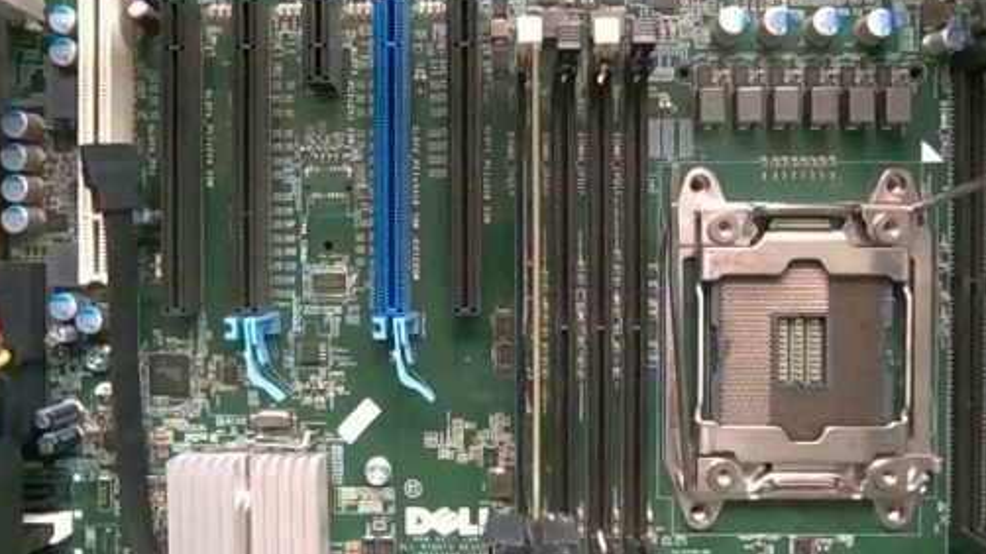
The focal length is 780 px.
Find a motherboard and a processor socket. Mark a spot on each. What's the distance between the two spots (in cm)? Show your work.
Motherboard: pixel (651, 230), depth ≈ 22.2 cm
Processor socket: pixel (794, 305), depth ≈ 21.9 cm
Gap across the image ≈ 4.5 cm
Depth gap = 22.2 − 21.9 = 0.3 cm
Total distance = √(gap across the image² + depth gap²) = √(4.5² + 0.3²) = 4.5 cm
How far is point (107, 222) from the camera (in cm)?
20.7
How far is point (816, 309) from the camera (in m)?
0.219
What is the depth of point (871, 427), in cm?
21.9
